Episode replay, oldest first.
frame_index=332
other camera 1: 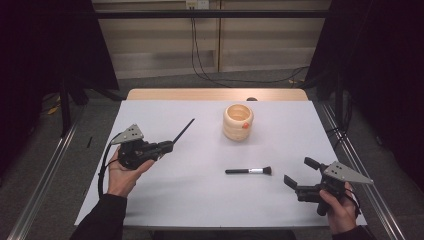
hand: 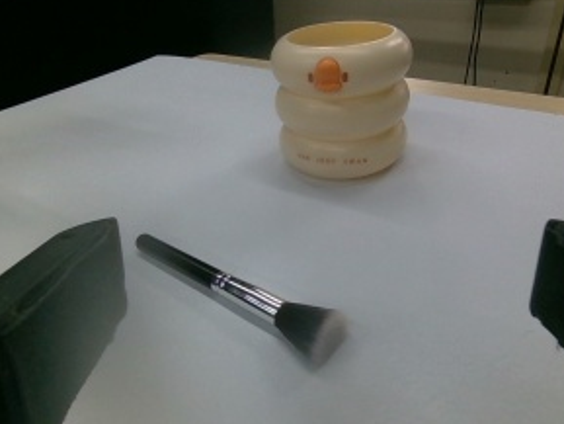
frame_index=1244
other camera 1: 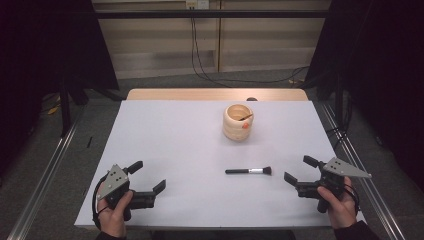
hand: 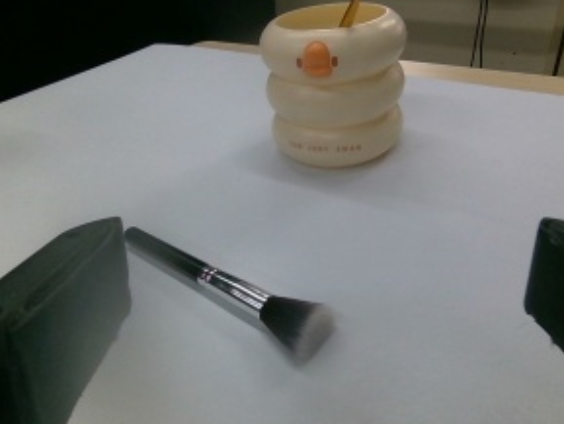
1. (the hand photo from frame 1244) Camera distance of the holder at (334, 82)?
around 27.4 cm
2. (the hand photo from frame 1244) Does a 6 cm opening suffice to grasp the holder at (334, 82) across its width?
no
